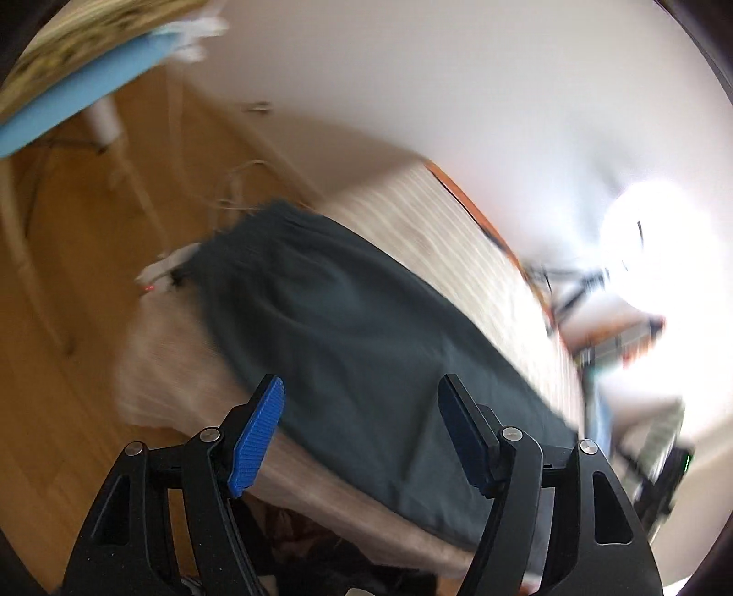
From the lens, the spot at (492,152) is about 19.1 inches away.
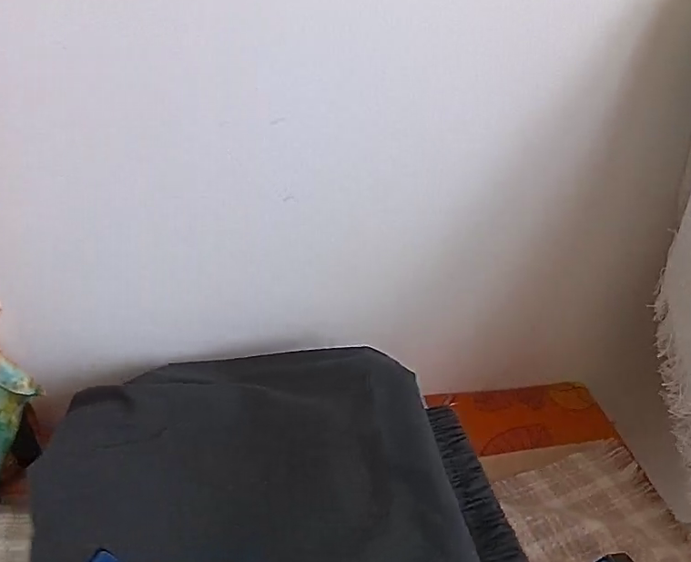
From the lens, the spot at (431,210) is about 16.4 inches away.
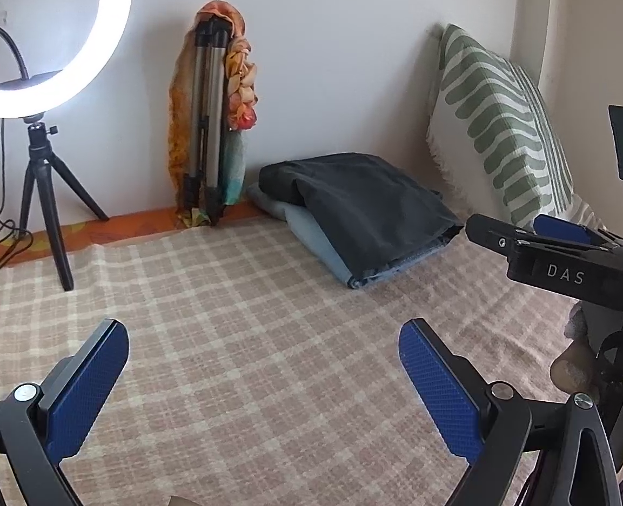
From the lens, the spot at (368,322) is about 15.5 inches away.
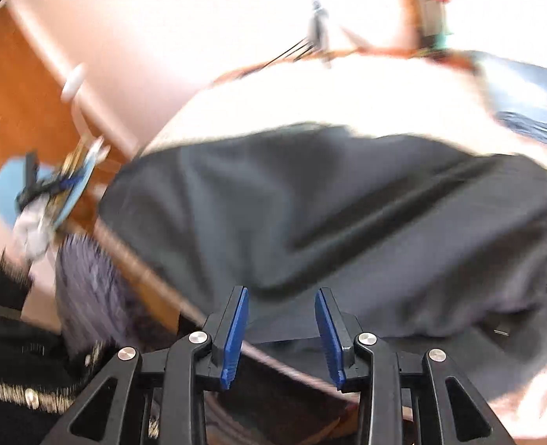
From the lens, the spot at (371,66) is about 14.9 inches away.
